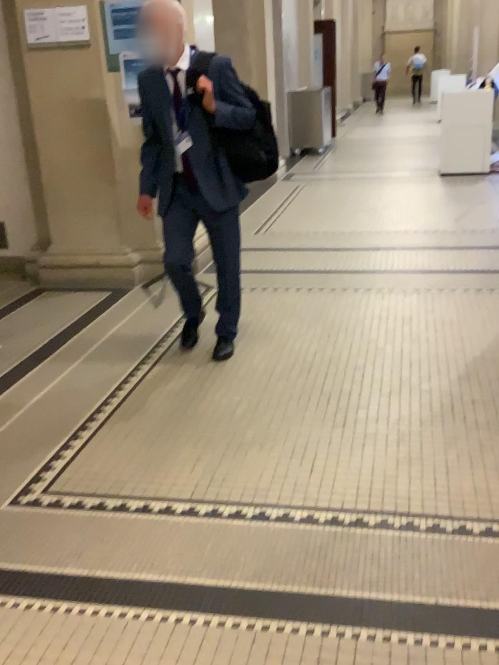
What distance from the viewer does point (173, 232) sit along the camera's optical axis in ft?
11.9

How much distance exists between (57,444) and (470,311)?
2525 mm

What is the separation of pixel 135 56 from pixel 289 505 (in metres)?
3.01

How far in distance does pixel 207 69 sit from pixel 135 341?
58.8 inches

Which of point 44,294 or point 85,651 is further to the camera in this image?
point 44,294

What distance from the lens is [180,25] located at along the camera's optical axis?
3.36 meters

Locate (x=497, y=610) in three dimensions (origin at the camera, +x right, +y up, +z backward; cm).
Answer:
(66, -75, -193)

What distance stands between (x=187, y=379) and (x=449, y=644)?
1.96 meters

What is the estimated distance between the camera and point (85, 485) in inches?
105

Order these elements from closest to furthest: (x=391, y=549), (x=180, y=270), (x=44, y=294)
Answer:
1. (x=391, y=549)
2. (x=180, y=270)
3. (x=44, y=294)

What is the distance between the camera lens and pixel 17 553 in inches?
91.2

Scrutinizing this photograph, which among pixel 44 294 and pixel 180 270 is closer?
pixel 180 270

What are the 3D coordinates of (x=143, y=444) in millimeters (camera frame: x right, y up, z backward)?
(-427, -449, -2944)

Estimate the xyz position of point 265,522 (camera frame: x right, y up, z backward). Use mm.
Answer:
(54, -629, -2411)

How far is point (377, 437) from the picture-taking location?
9.50ft

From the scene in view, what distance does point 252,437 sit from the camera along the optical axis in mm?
2944

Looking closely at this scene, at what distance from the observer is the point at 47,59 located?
4818mm

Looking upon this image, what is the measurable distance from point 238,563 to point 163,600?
260mm

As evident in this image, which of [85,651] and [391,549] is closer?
[85,651]

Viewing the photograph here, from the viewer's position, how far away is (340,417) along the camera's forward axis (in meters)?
3.08

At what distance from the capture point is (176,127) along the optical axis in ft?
11.2

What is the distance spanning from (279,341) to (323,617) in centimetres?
209

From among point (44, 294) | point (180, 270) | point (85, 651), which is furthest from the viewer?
point (44, 294)
